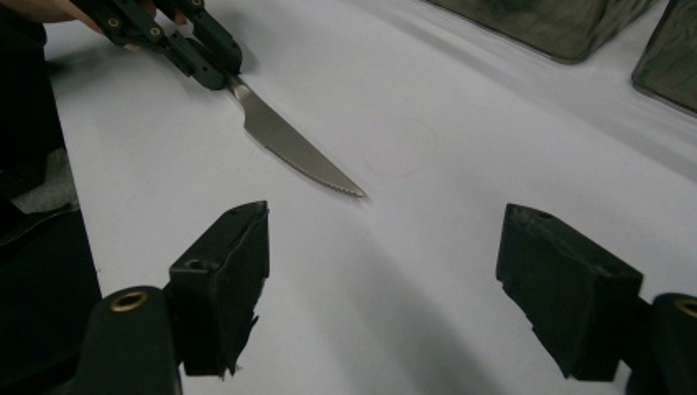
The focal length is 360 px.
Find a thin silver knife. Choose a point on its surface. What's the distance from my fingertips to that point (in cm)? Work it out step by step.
Where the fingertips would meet: at (376, 218), depth ≈ 11.2 cm
Thin silver knife: at (267, 127), depth ≈ 21.9 cm
Ahead = object depth − fingertip depth = 21.9 − 11.2 = 10.7 cm
Right of the fingertips ≈ -5.9 cm
Down from the fingertips ≈ -4.9 cm
Straight-line distance = √(ahead² + right² + down²) = √(10.7² + (-5.9)² + (-4.9)²) = 13.2 cm
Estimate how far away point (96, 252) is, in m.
0.20
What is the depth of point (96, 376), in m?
0.05
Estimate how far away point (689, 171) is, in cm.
14.4
